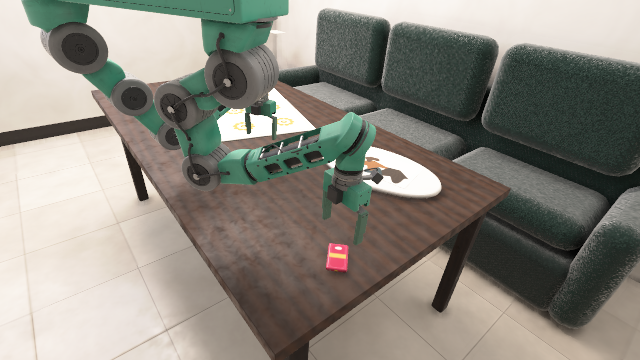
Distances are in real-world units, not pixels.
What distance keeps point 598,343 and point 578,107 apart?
112.4 centimetres

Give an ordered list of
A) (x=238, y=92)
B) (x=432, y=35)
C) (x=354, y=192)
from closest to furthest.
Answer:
1. (x=238, y=92)
2. (x=354, y=192)
3. (x=432, y=35)

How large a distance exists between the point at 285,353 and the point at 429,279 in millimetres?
1335

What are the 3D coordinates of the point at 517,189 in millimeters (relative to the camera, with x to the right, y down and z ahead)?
(1029, 50, 1709)

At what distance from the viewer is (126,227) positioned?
6.594 feet

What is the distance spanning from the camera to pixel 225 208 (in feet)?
3.372

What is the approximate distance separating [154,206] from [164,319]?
918 mm

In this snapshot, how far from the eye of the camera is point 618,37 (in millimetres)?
1643

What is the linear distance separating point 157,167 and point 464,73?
1.760m

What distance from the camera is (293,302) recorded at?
2.469 feet

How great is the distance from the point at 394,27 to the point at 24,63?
9.457 ft

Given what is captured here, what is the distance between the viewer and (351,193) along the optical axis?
2.301 feet

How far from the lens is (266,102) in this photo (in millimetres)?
1225

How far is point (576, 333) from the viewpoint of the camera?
1.580m

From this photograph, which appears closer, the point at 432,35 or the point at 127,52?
the point at 432,35

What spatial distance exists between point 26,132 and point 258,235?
304.3cm

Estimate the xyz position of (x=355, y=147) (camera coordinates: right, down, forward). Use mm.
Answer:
(70, -65, 651)

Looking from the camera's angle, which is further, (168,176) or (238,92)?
(168,176)

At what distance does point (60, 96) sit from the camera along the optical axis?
9.317 ft

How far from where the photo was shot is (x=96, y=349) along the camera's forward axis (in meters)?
1.376

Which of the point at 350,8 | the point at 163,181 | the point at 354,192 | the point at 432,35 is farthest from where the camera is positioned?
the point at 350,8

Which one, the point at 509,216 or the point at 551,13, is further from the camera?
the point at 551,13

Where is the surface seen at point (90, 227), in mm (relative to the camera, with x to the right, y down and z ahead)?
(-1393, 288, 1990)
